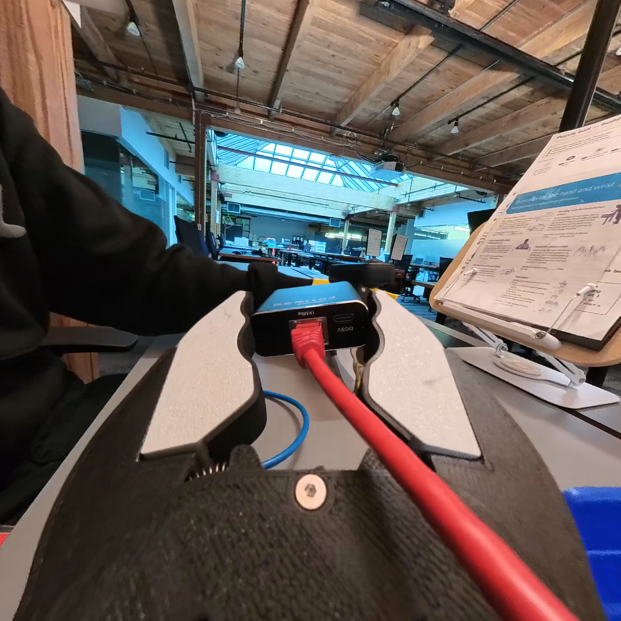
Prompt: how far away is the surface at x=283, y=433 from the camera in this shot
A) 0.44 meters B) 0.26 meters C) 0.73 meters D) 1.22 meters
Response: B

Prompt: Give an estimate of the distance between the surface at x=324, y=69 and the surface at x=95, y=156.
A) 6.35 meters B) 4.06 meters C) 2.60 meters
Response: B

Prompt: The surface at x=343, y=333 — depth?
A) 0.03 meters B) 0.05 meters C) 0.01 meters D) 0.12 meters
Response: D

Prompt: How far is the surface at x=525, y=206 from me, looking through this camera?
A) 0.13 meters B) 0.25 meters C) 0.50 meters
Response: C

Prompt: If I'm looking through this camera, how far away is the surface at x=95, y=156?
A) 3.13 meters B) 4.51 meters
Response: B

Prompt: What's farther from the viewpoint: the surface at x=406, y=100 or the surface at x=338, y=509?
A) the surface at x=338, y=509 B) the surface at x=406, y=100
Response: B

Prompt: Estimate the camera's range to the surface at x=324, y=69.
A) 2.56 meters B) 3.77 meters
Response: B

